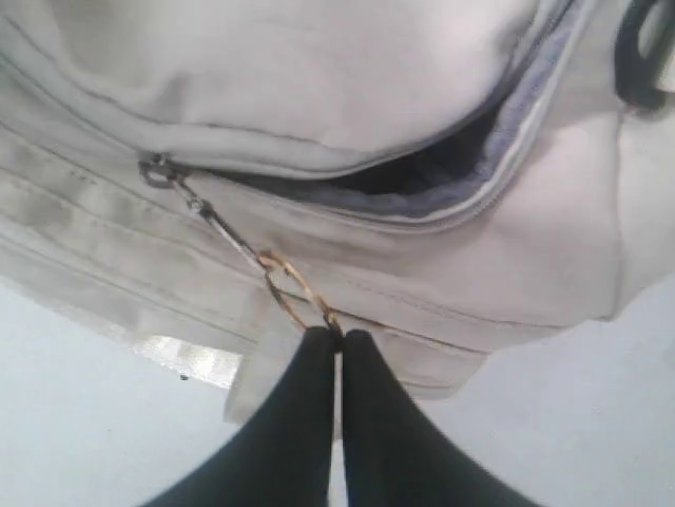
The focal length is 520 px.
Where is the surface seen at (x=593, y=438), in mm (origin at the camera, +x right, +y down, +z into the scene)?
(165, 133, 338)

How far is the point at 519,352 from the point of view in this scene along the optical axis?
12.48 inches

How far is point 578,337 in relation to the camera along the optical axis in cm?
32.4

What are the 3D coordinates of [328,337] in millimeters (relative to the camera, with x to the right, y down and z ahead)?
(-2, 23, 112)

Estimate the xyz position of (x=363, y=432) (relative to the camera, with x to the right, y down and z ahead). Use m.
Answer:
(0.004, 0.031, 0.080)

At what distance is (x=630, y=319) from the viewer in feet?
1.08

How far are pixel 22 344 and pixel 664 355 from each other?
0.38 m

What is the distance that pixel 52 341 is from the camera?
10.08 inches

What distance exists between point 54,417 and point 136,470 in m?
0.05

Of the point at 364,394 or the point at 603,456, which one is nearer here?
the point at 364,394

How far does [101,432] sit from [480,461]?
0.22 metres

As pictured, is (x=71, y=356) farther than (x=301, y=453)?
Yes

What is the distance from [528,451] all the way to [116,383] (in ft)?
0.81

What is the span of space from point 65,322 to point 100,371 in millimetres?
30

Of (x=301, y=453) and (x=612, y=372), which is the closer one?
(x=301, y=453)

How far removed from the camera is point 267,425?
7.9 centimetres

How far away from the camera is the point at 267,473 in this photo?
0.214 ft

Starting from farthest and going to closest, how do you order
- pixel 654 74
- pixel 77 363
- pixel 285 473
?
1. pixel 77 363
2. pixel 654 74
3. pixel 285 473

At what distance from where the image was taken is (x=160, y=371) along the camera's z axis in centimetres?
26.9

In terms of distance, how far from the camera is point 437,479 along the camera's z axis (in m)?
0.07

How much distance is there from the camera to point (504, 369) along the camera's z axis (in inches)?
12.47

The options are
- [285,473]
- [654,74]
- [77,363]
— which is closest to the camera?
[285,473]

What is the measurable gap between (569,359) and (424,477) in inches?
11.68
